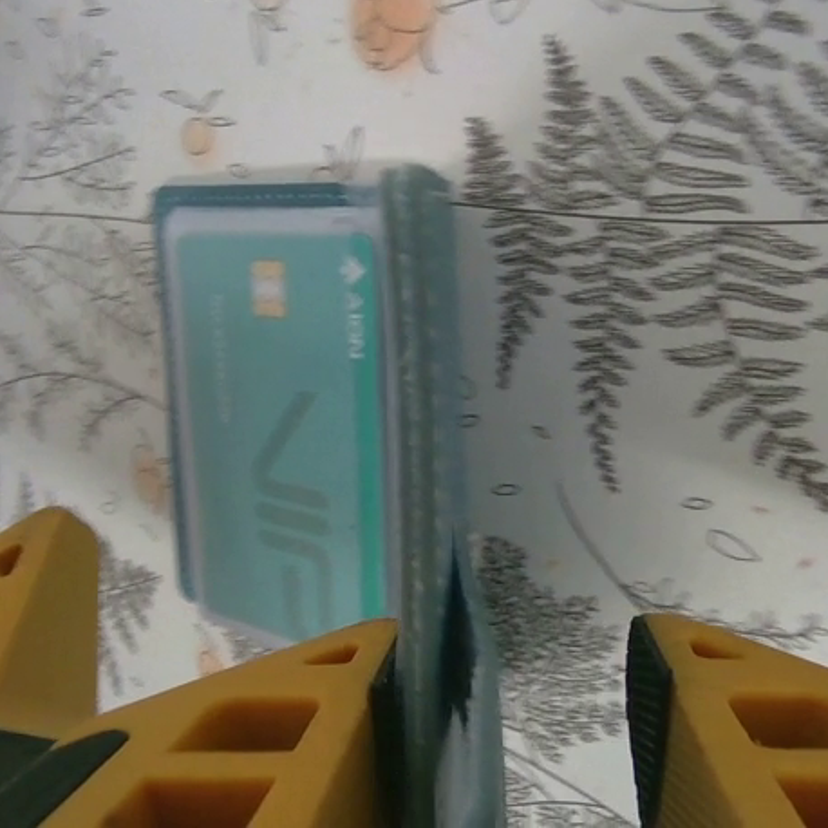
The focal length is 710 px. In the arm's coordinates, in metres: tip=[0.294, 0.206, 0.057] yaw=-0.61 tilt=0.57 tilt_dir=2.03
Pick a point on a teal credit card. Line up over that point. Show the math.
Teal credit card: pixel (273, 320)
Going straight down, the gripper lands at: (635, 539)
Gap right in the picture ≈ -0.069 m
Gap up in the picture ≈ 0.039 m
Picture right, in the arm's axes = (cos(yaw), sin(yaw)) = (cos(-0.61), sin(-0.61)) = (0.820, -0.573)
Picture up, in the arm's axes = (-sin(yaw), cos(yaw)) = (0.573, 0.820)
Move = gap right * picture right + gap up * picture up = -0.069 * (0.820, -0.573) + 0.039 * (0.573, 0.820) = (-0.034, 0.072) m
Target = tip + move = (0.294, 0.206) + (-0.034, 0.072) = (0.260, 0.278) m
Distance to move = sqrt((-0.034)^2 + 0.072^2) = 0.080 m
Lined up before the move (within 0.02 m)? 0.080 >= 0.02, so no
